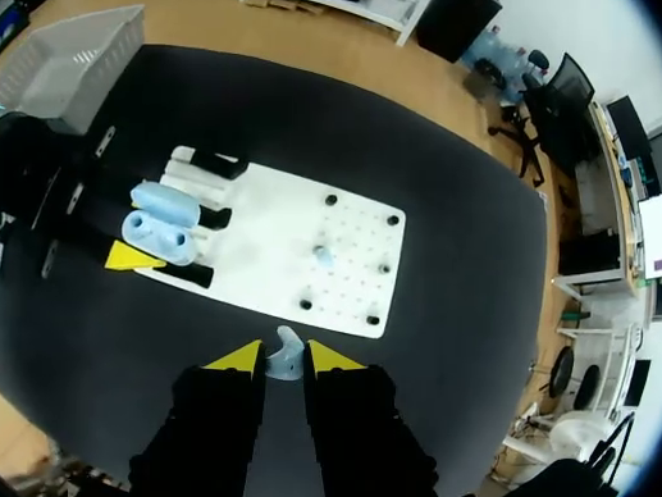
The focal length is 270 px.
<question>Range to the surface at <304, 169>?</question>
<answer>31.5 cm</answer>
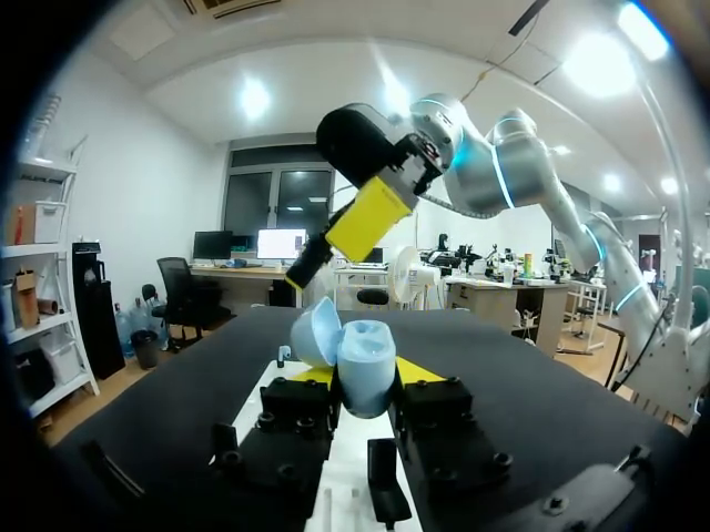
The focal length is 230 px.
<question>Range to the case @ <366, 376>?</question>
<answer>9.0 cm</answer>
